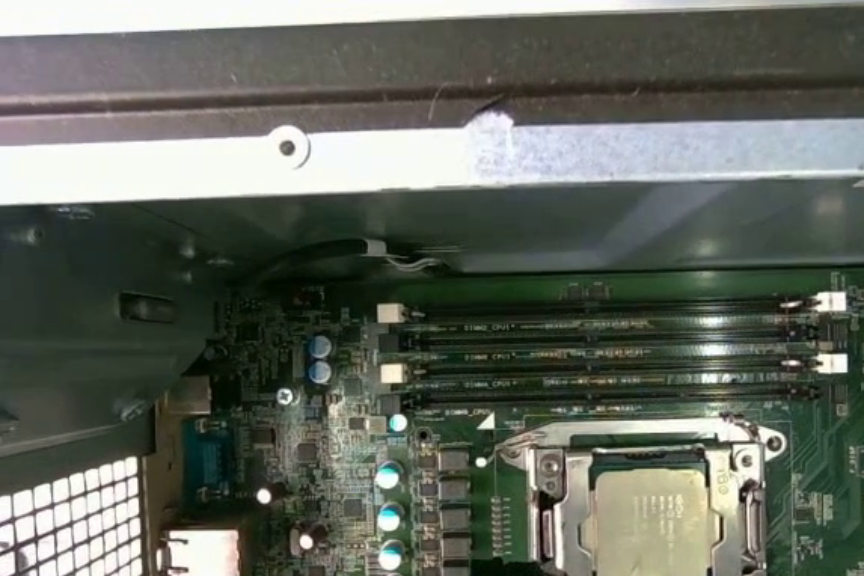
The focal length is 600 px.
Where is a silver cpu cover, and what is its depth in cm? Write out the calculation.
Location: (671, 522)
Endpoints: (530, 526), (765, 520)
Size in the image = √((765 − 530)² + (526 − 520)²) = 235 px
Real size ≈ 8.3 cm
Distance from the camera = focal length × real size ÷ size in the image = 600 × 8.3 ÷ 235 = 21.2 cm
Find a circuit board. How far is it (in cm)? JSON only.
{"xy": [427, 371], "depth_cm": 21.4}
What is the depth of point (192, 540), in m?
0.189
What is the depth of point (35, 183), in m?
0.068
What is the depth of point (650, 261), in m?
0.194
